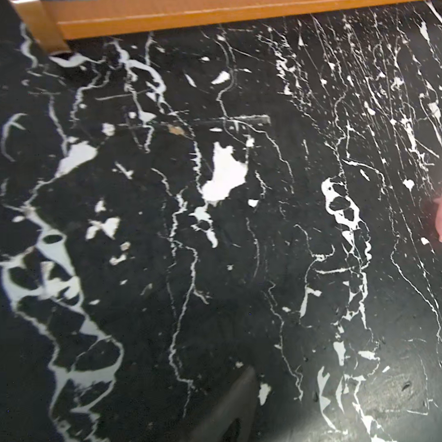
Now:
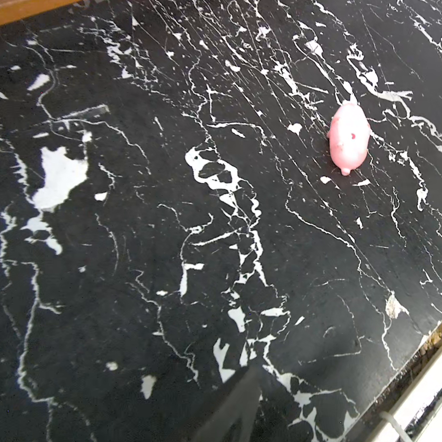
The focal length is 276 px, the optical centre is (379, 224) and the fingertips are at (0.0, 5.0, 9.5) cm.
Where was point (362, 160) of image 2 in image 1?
out of view
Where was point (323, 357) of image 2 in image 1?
[398, 409]
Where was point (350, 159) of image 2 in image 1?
out of view
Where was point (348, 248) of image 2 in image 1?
[432, 312]
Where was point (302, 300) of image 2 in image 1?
[390, 350]
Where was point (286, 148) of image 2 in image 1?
[399, 201]
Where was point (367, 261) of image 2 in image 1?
out of view
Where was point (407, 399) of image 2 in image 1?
out of view
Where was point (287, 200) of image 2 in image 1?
[393, 252]
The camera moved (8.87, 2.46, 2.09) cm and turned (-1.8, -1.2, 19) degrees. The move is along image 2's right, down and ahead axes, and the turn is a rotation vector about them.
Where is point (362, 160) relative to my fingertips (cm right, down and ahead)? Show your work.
In image 1: out of view, so can't triangulate
Depth ≈ 21.7 cm
Right of the camera ≈ -1.3 cm
Down from the camera ≈ -4.7 cm
From the fingertips = (right, down, depth) - fingertips = (-1.3, -4.7, 21.7) - (0.0, 5.0, 9.5) = (-1.3, -9.7, 12.2) cm
Between the fingers? no
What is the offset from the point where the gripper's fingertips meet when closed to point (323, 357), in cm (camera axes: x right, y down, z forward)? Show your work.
In image 1: (398, 409)
Lens distortion: small
Corrected for the turn = (398, 409) rotated by (1.8, 1.2, -19) degrees = (460, 381)
Parallax in x = 460 - 323 = 137 px
Pixels from centre = 460 - 379 = 81 px
Depth = (focal length × move right - pixels from centre × move ahead) / parallax = (276 × 8.87 - 81 × 2.09) / 137 = (2448.12 - 169.29) / 137 = 2278.83 / 137 = 16.6 cm
Right of the camera ≈ -3.3 cm
Down from the camera ≈ 7.5 cm
From the fingertips = (right, down, depth) - fingertips = (-3.3, 7.5, 16.6) - (0.0, 5.0, 9.5) = (-3.3, 2.5, 7.1) cm
Between the fingers? no
